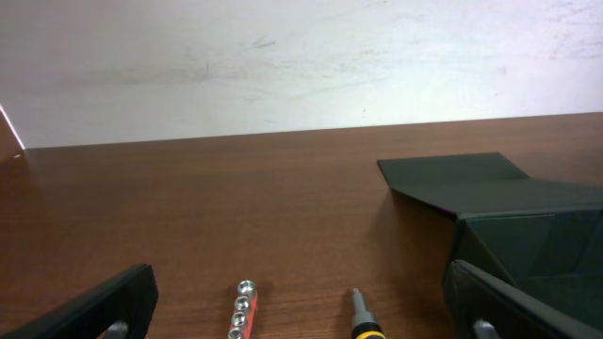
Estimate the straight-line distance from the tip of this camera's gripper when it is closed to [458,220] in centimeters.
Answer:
20.4

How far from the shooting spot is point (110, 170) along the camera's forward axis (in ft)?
1.712

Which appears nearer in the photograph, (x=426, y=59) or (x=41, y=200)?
(x=41, y=200)

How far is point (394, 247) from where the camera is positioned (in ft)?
1.110

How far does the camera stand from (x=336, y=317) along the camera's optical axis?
26.8 cm

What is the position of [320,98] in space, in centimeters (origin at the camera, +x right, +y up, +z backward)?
(3.5, 14.2, -60.3)

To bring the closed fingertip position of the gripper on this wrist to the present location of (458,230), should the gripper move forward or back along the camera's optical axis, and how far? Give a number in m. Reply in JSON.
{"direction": "forward", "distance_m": 0.160}

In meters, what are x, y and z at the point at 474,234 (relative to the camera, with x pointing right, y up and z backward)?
(0.136, -0.051, -0.240)

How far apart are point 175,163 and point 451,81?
0.543 metres

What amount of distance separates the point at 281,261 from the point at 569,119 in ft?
2.190

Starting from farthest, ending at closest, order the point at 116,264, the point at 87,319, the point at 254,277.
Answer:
the point at 116,264
the point at 254,277
the point at 87,319

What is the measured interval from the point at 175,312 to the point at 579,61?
0.798 meters

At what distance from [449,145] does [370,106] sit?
167 millimetres

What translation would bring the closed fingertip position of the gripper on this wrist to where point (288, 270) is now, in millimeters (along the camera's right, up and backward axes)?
(-14, -70, -221)

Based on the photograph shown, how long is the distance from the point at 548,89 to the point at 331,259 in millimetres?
605

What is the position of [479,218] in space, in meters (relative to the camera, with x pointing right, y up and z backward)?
(0.145, -0.040, -0.251)

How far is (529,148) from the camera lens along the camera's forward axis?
0.518 metres

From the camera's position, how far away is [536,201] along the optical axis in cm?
28.0

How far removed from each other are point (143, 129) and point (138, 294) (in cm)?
60.8

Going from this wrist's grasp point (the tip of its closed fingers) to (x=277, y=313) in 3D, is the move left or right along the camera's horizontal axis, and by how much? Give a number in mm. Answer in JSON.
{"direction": "left", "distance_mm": 22}

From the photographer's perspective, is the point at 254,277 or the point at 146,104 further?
the point at 146,104

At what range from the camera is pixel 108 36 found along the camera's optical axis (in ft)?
1.739

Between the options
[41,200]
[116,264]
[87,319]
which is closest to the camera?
[87,319]

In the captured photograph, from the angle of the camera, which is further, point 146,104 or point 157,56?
point 146,104

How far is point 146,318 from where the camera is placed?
0.090m

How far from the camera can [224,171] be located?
500 millimetres

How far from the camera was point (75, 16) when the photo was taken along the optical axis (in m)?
0.514
